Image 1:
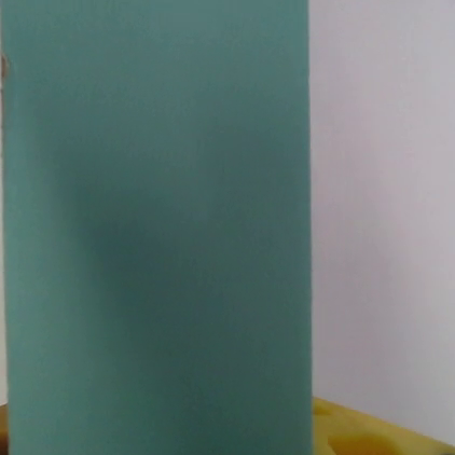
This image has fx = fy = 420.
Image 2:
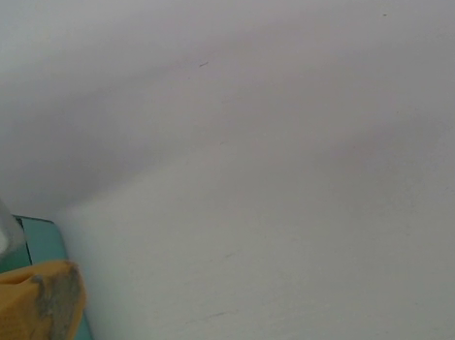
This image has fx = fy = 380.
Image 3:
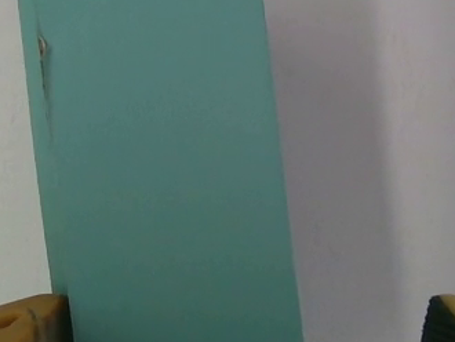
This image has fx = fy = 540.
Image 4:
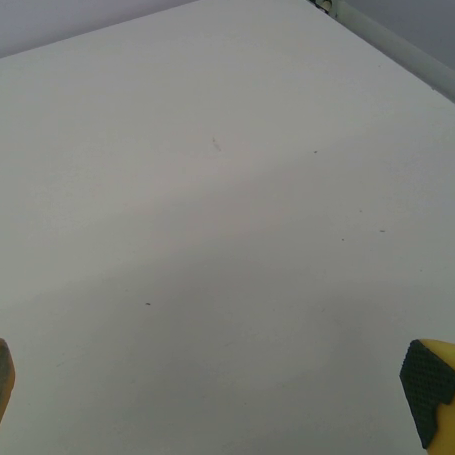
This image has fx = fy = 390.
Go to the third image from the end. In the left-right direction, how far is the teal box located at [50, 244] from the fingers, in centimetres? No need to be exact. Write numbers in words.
Sixteen centimetres left
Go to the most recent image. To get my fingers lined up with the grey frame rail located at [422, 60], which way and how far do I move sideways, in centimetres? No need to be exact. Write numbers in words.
Nineteen centimetres right
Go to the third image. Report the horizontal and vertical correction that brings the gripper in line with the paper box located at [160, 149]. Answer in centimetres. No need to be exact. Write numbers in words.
One centimetre left, then three centimetres up
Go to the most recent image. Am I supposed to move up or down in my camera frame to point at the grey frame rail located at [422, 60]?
Up
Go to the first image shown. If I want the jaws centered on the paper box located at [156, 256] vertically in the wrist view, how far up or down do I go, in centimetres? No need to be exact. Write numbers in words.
Five centimetres up
